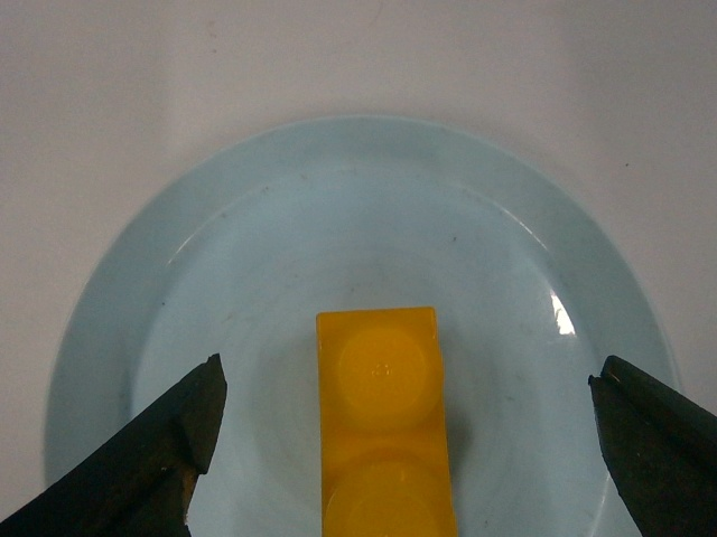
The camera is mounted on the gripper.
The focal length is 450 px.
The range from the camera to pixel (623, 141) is 6.8 in.
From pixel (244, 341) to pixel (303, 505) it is 2.1 in.
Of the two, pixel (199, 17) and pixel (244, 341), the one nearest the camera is pixel (244, 341).
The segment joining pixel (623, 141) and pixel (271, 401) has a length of 6.2 in.
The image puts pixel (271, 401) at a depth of 5.7 in.
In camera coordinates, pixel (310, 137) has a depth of 6.1 in.
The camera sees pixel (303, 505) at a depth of 5.4 in.
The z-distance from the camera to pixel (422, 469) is 3.7 in.
